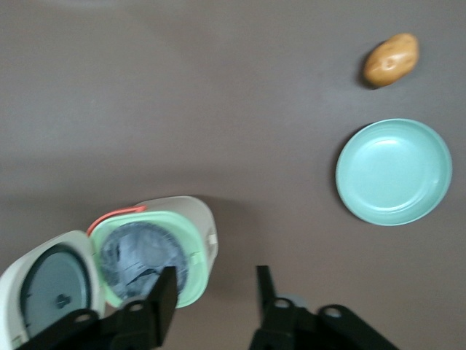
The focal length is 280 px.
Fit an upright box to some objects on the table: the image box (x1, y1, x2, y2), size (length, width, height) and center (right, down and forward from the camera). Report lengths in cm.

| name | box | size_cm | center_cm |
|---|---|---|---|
| brown potato | [363, 34, 419, 87] | [9.3, 6.5, 5.3] | [26.9, -19.5, 48.1] |
| turquoise plate | [336, 119, 452, 226] | [19.8, 19.4, 2.1] | [29.6, -0.3, 52.0] |

